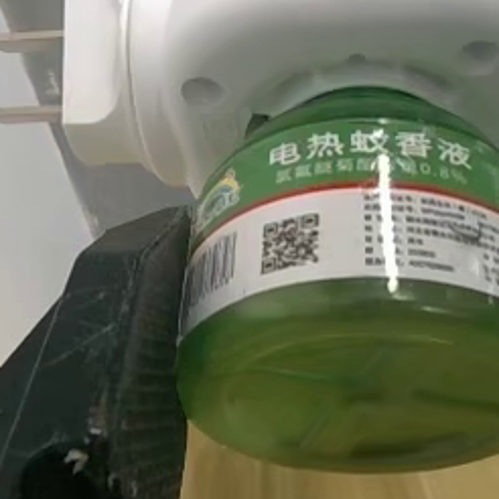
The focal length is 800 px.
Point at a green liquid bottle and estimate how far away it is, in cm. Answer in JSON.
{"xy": [370, 333], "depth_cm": 7.3}
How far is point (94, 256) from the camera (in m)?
0.083
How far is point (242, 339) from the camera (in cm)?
7.6
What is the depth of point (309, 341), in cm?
7.4
